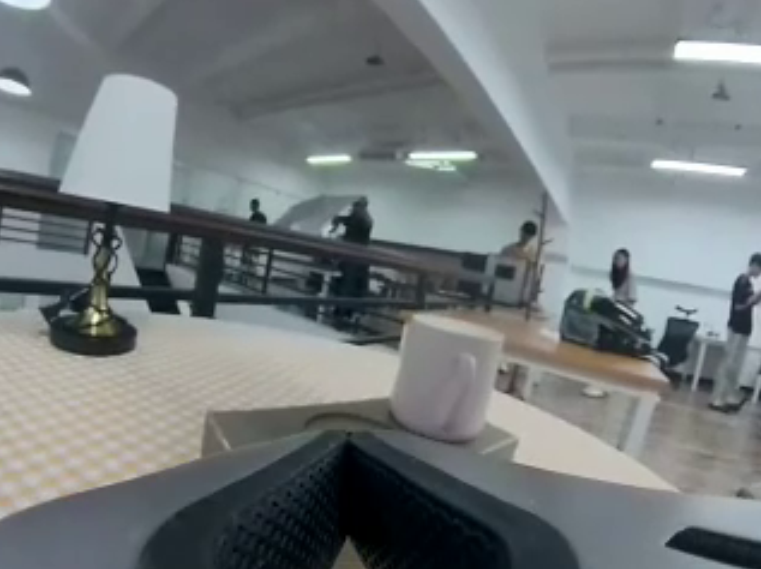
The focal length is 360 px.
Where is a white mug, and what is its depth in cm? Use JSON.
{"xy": [447, 375], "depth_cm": 25.1}
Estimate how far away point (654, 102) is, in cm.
330.2
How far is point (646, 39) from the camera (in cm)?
257.5
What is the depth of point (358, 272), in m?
3.767
